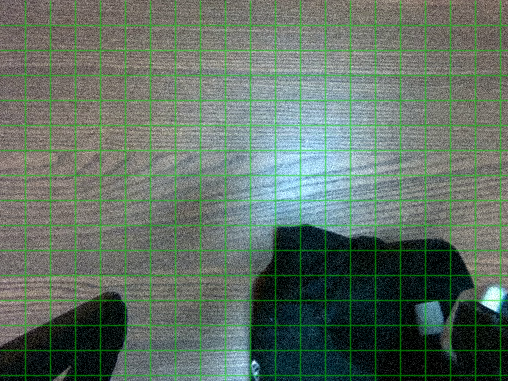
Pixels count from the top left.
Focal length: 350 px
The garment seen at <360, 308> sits 25.7 cm from the gripper's fingertips.
